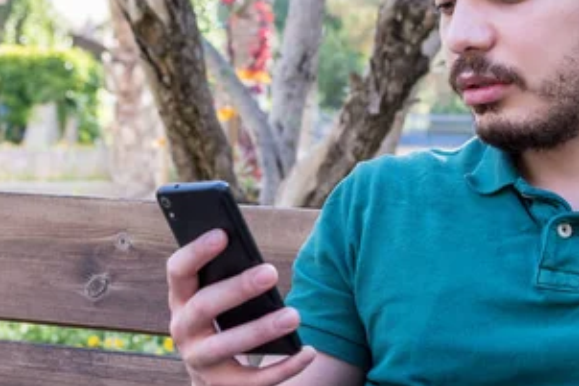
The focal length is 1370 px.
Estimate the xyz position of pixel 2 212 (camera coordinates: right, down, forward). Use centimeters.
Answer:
(-62, 4, 292)

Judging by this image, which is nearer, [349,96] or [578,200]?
[578,200]

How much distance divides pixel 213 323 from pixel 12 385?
4.51 ft

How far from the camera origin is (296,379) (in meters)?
2.15

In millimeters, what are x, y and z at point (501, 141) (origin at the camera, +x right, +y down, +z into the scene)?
(310, -76, 2024)

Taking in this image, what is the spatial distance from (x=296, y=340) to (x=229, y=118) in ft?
15.3

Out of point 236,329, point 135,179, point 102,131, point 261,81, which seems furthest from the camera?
point 102,131

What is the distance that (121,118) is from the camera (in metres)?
13.0

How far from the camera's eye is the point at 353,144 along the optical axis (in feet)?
11.9

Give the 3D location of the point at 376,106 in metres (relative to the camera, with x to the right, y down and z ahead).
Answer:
(0.23, -0.22, 3.57)

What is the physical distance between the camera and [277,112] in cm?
405

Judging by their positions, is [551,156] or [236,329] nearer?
[236,329]

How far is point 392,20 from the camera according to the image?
3.40 metres

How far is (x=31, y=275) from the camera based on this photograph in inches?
114

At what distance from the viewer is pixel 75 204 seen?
9.45 feet

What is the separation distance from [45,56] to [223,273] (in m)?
23.5

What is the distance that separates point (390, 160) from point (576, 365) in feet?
1.55

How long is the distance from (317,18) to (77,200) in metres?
1.32

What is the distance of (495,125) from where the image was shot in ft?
6.61

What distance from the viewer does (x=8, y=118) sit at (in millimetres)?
24096

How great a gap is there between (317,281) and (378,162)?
217 mm

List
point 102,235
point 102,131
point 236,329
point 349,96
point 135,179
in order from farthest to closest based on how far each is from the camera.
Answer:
point 102,131 > point 135,179 > point 349,96 > point 102,235 > point 236,329

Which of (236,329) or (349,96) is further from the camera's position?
(349,96)
